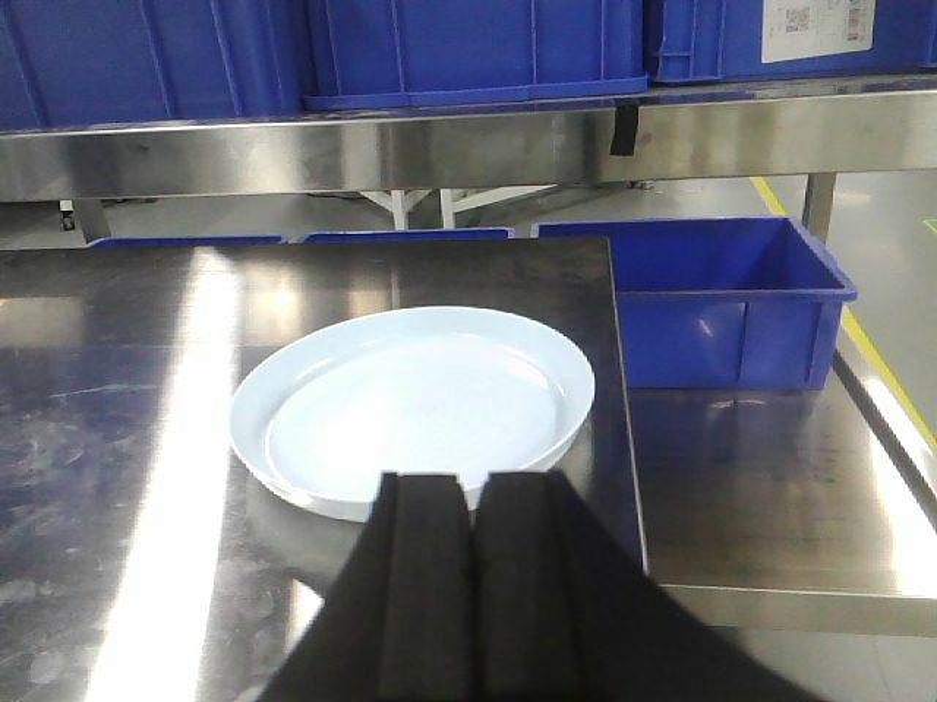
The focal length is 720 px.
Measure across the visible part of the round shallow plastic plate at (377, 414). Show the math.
Real span ≈ 17.5 cm
Edge pixels: (232, 432), (592, 389)
Apparent span = √((592 - 232)² + (432 - 389)²) = 363 px
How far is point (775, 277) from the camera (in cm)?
102.8
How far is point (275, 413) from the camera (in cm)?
38.2
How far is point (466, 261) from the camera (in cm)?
56.7
